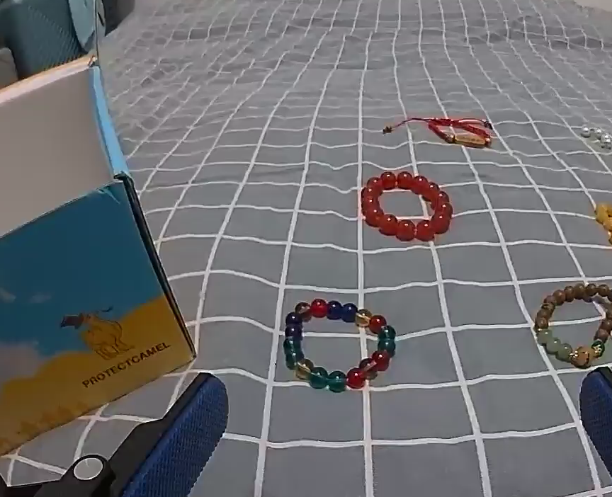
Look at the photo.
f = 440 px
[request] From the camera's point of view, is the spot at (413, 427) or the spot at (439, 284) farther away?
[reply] spot at (439, 284)
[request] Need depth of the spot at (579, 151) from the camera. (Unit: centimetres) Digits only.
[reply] 37.4
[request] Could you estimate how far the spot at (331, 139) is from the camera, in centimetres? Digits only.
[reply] 41.7
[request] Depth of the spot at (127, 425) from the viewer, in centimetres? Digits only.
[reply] 19.7
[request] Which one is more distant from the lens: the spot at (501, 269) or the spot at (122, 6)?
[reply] spot at (122, 6)
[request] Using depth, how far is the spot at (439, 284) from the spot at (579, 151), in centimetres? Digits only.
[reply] 25.6
